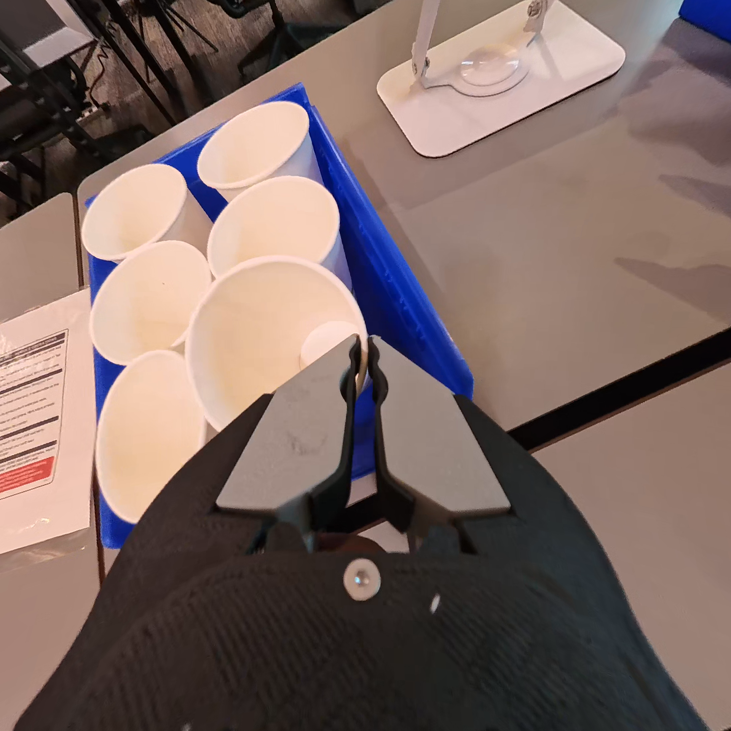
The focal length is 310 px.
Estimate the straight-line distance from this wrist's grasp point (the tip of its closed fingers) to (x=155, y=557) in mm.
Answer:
115

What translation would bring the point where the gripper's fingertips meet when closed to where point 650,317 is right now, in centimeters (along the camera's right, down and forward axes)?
(21.6, -2.1, 8.0)

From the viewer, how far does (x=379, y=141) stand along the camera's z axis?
13.93 inches

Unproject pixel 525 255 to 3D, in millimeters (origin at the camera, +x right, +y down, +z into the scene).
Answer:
(141, -97, 271)

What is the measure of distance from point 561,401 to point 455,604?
22.5cm

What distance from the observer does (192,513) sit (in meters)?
0.06

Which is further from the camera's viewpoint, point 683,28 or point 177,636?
point 683,28

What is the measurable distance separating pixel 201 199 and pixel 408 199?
20.4 cm

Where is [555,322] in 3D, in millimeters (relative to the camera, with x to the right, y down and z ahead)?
(153, -35, 248)

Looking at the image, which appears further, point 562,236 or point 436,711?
point 562,236

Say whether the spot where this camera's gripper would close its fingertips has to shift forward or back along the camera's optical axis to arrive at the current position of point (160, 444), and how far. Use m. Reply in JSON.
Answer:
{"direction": "forward", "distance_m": 0.022}

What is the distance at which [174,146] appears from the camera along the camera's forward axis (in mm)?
439

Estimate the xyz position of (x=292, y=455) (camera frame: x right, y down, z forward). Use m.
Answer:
(-0.018, 0.022, 0.075)

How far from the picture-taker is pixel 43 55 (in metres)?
0.45

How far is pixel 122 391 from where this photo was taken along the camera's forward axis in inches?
7.03

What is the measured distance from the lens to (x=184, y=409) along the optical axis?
174mm

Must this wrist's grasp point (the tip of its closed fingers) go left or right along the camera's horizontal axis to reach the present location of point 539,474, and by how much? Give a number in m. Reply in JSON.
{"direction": "right", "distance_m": 0.041}

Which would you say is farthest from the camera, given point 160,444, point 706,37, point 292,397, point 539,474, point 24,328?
point 24,328

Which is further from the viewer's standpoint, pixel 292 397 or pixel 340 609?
pixel 292 397

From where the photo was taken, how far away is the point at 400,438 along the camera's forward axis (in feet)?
0.26

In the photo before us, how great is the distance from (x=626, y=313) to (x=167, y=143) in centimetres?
60.1

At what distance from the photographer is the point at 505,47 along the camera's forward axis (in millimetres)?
337

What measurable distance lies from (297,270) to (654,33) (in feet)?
1.55

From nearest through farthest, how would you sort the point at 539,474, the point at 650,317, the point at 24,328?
1. the point at 539,474
2. the point at 650,317
3. the point at 24,328

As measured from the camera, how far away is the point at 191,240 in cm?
23.9

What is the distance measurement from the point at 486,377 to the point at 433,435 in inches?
7.20

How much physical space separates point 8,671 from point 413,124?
2.105 ft
